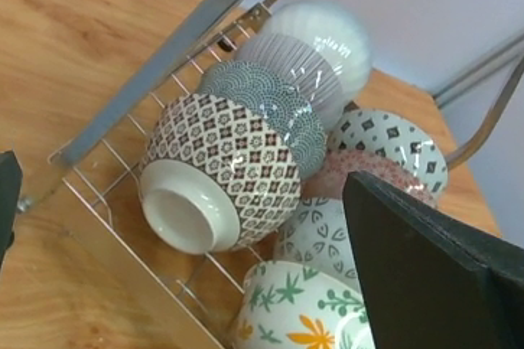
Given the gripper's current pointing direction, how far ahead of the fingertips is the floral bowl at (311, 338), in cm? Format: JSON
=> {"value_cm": 1.9}
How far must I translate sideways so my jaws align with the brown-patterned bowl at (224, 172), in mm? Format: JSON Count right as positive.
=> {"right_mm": 24}
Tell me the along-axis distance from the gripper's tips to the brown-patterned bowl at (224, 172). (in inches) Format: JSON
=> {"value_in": 4.1}
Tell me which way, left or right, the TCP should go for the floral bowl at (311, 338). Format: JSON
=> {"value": "right"}
